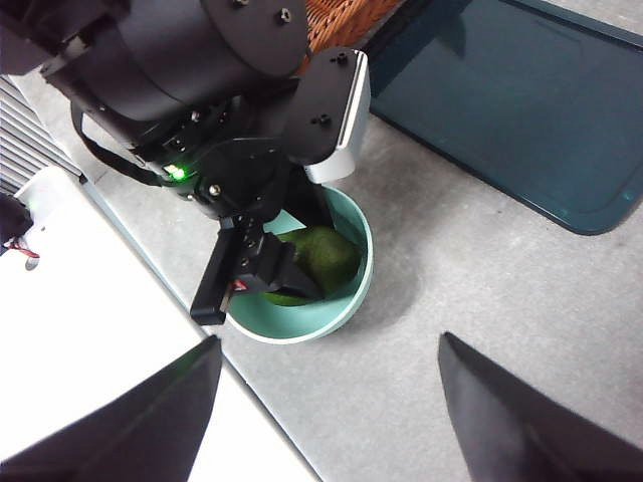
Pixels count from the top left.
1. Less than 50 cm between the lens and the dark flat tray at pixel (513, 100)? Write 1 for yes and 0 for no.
1
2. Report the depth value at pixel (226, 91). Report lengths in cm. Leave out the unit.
18.1
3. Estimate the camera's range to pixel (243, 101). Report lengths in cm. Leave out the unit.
22.2
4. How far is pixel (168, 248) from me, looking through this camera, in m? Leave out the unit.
0.423
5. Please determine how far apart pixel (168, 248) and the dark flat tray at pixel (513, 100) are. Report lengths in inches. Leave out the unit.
12.8
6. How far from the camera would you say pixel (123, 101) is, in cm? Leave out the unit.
18.2
